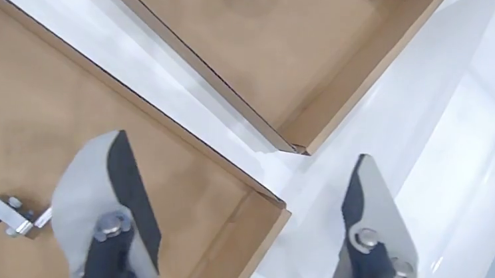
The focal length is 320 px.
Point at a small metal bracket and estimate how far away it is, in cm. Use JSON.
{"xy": [22, 223], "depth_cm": 23.0}
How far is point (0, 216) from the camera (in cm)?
22.6
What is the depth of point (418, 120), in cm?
32.8
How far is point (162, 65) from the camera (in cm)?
25.9
